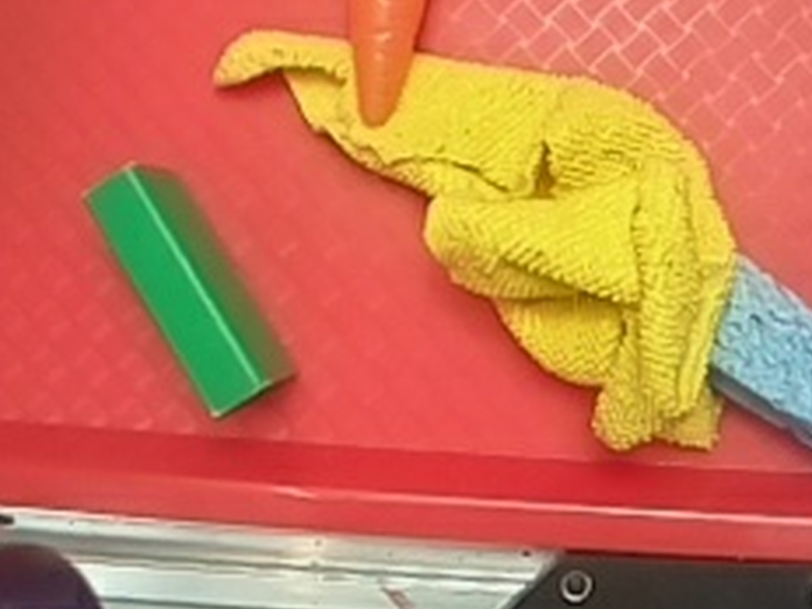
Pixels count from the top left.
Query: Turning the photo upside down by spinning it 180 degrees, on which side would the crumpled yellow cloth at <544, 218> appear, right or left?
Result: Left
Query: Is the pixel column number of the crumpled yellow cloth at <544, 218> higher than that of the image's centre column?
Result: Yes
